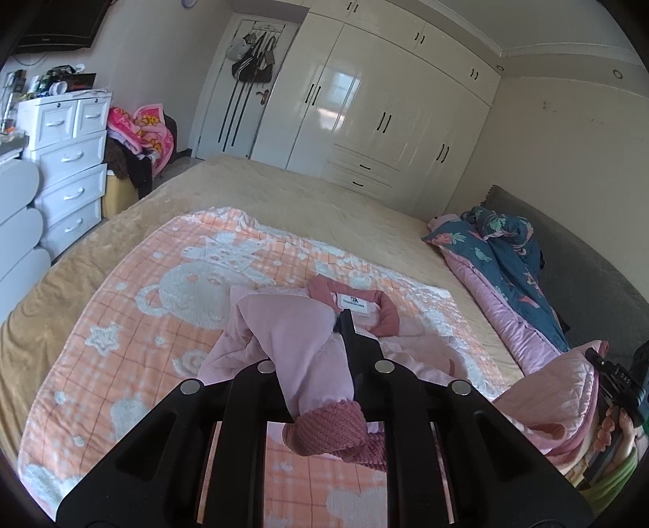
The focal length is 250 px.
how far pixel 536,286 from pixel 399,225
[a] 8.6 feet
[b] 5.1 feet
[c] 3.1 feet
[d] 14.5 feet
c
Where along the depth axis is pixel 536,286, counting from the camera?
[a] 1.2 feet
[b] 3.0 feet
[c] 1.9 feet
b
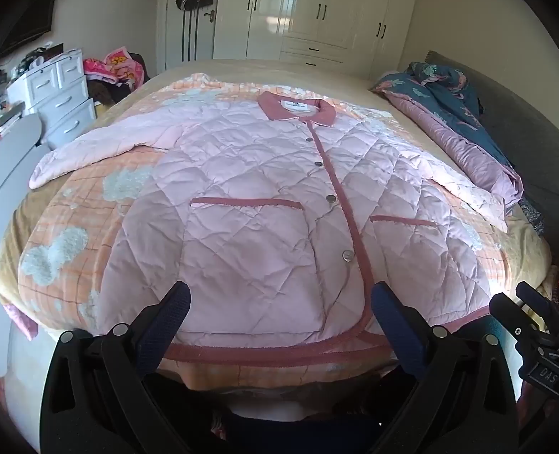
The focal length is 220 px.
how far pixel 352,237 from pixel 379,80
[a] 18.2 feet
[b] 5.0 feet
[c] 7.7 feet
[d] 11.8 feet
b
Where along the depth axis is pixel 246,203, counting from the camera?
[a] 1.7 feet
[b] 0.9 feet
b
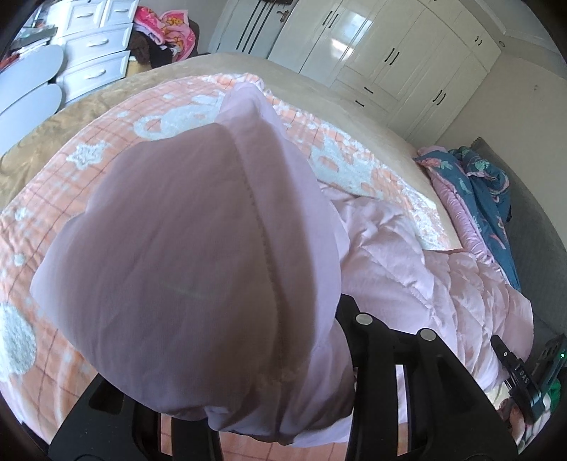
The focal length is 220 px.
how far pixel 237,53 from pixel 413,88
[a] 6.9 feet
[b] 10.9 feet
a
Where along the depth axis is pixel 141,79, counting from the camera?
[a] 0.2 feet
[b] 0.3 feet
[c] 1.3 feet
[d] 0.7 feet
c
